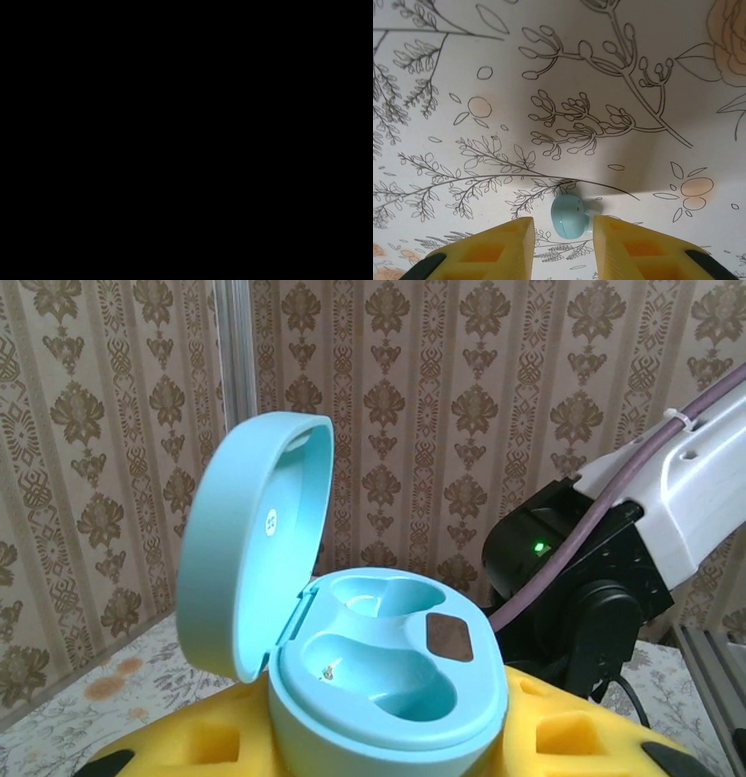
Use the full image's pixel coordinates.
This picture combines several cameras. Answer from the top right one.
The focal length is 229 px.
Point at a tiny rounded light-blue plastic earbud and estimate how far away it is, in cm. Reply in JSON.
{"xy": [568, 215], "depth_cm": 9.5}
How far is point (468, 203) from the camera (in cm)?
11.6
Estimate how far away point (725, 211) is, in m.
0.10
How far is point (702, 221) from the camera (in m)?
0.11
